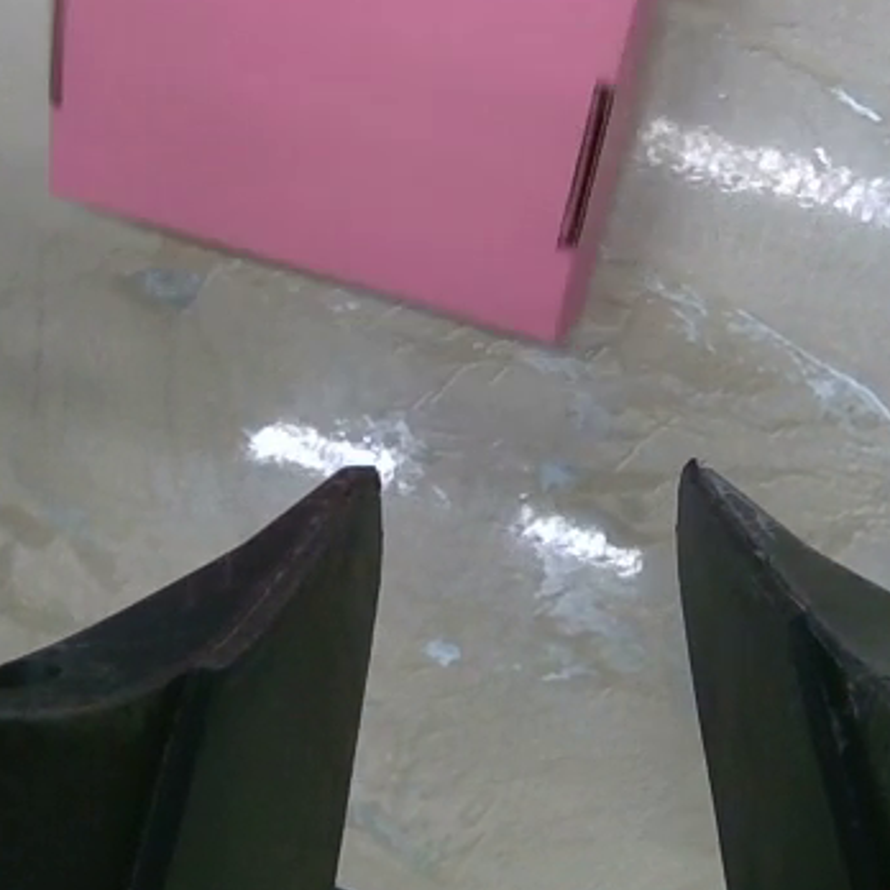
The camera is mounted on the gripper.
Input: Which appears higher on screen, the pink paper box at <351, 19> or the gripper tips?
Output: the pink paper box at <351, 19>
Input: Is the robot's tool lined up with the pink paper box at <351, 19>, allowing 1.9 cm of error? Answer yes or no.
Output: no
